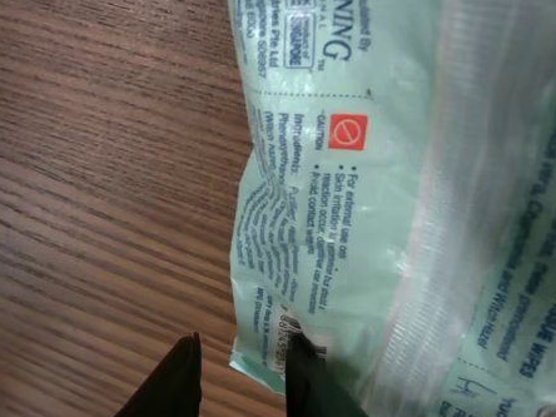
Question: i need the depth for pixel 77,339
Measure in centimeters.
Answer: Its depth is about 13.5 centimeters.

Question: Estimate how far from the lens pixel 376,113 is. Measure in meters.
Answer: 0.079 meters or so.

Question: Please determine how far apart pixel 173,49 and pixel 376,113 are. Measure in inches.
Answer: Roughly 1.9 inches in a straight line.

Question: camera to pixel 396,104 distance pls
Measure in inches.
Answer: I'd say 3.1 inches.

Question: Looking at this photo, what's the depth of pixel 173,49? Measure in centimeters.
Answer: 9.1 centimeters, roughly.

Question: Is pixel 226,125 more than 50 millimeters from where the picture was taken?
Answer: Yes.

